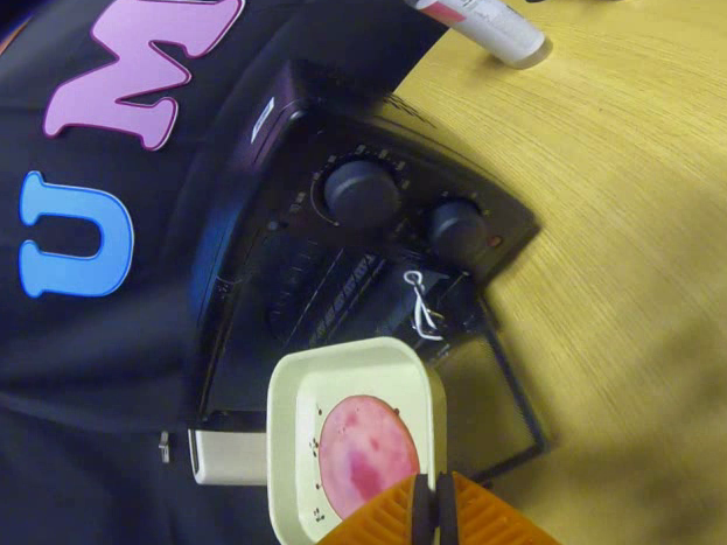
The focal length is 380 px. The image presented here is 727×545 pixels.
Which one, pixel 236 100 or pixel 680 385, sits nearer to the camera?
pixel 680 385

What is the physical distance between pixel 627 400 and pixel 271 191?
0.23 m

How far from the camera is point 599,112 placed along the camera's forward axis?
0.750ft

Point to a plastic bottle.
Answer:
[473, 8]

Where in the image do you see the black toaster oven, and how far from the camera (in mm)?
(362, 240), 207 mm

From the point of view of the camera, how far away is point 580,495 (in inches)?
6.90

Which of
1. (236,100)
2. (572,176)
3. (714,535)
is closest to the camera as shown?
(714,535)

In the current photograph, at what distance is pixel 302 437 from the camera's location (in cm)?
20.2

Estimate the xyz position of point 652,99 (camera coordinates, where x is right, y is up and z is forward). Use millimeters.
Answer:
(193, 156, 188)

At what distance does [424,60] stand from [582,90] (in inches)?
13.34

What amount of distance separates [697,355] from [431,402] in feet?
0.50

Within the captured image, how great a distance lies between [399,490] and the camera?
0.377 ft

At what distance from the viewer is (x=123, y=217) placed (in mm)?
670

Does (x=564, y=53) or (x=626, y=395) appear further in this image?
(x=564, y=53)

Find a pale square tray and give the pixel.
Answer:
[350,381]

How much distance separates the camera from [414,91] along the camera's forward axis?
487 millimetres

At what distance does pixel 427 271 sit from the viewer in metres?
0.24

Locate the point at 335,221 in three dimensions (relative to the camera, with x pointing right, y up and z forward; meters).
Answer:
(-0.015, 0.030, 0.192)

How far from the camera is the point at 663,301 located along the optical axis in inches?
6.63

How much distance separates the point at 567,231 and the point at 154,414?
1.17 meters
